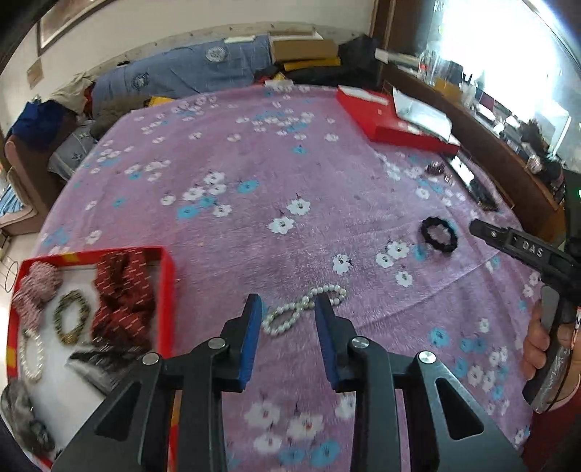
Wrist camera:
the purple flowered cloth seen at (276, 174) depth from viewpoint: 0.280 m
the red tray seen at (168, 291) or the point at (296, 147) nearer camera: The red tray seen at (168, 291)
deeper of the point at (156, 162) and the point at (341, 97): The point at (341, 97)
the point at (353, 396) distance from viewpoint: 0.140 m
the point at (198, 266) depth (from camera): 0.199 m
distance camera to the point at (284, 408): 0.134 m
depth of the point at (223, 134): 0.338 m
